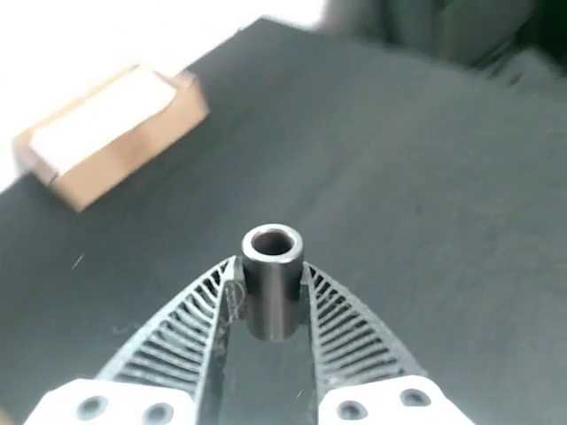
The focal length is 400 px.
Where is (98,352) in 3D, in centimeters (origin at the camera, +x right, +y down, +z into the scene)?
(-16.2, 11.7, 33.4)

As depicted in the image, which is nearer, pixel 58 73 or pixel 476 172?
pixel 476 172

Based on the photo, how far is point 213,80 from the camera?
540mm

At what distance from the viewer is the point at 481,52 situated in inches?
31.31

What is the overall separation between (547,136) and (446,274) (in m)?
0.19

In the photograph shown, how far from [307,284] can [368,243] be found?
0.24m

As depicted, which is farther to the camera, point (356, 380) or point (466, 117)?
point (466, 117)

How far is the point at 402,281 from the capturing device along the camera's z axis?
33.1 centimetres

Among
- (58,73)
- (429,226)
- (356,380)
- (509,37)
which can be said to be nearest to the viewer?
(356,380)

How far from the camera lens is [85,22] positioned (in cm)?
48.3

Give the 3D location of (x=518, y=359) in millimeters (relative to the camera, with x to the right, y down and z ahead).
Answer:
(159, 104, 283)

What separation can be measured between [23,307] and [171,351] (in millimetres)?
363

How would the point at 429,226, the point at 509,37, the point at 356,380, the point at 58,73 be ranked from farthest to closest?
the point at 509,37, the point at 58,73, the point at 429,226, the point at 356,380

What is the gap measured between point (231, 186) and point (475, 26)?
58.3 centimetres

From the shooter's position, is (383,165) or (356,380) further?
(383,165)

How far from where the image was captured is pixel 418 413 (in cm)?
7.4

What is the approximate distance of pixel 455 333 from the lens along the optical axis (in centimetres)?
30.0

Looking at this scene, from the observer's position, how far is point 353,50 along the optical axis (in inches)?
21.02

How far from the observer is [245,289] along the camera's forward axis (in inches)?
4.96

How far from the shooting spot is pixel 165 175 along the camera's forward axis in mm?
447

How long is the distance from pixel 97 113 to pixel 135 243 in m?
0.18

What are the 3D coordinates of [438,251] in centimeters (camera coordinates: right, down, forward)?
(12.4, 3.3, 34.2)

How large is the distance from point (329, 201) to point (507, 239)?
15.8 centimetres
